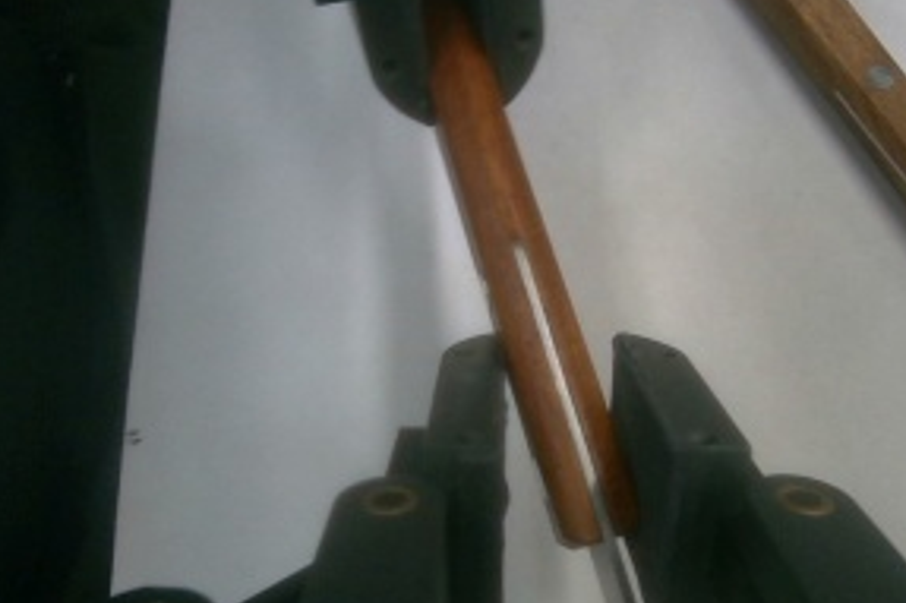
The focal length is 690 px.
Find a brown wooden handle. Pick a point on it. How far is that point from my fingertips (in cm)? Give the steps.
Where the fingertips would meet: at (551, 384), depth ≈ 11.2 cm
Brown wooden handle: at (793, 17), depth ≈ 15.8 cm
Ahead = object depth − fingertip depth = 15.8 − 11.2 = 4.6 cm
Right of the fingertips ≈ 6.0 cm
Down from the fingertips ≈ -8.2 cm
Total distance = √(ahead² + right² + down²) = √(4.6² + 6.0² + (-8.2)²) = 11.2 cm
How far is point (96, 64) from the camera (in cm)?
23.3
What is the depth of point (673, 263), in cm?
14.9
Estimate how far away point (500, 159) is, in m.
0.10
